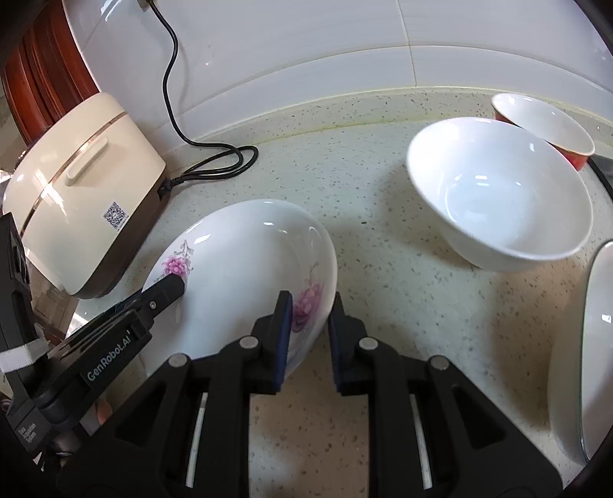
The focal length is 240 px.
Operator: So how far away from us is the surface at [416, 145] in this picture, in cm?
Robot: 11.9 cm.
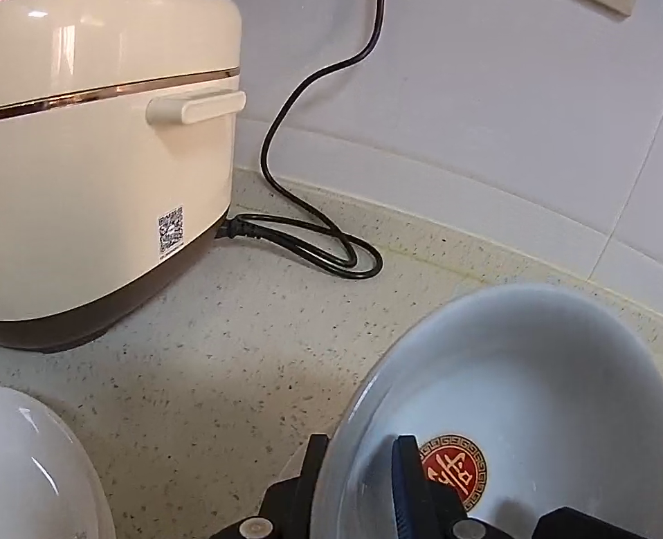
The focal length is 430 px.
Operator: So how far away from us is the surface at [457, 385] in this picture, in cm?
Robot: 13.3 cm.
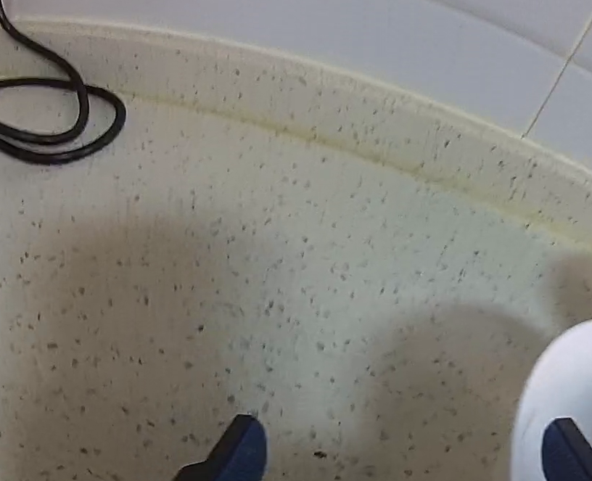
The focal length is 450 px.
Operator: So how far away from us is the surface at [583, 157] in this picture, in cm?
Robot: 22.3 cm.
